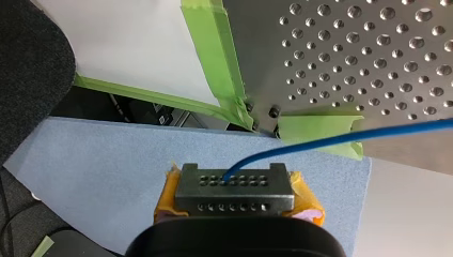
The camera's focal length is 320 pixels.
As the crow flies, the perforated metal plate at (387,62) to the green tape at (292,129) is 12cm.
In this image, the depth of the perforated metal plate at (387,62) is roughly 23cm.
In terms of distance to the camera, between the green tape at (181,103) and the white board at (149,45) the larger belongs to the green tape.
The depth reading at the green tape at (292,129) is 34cm.
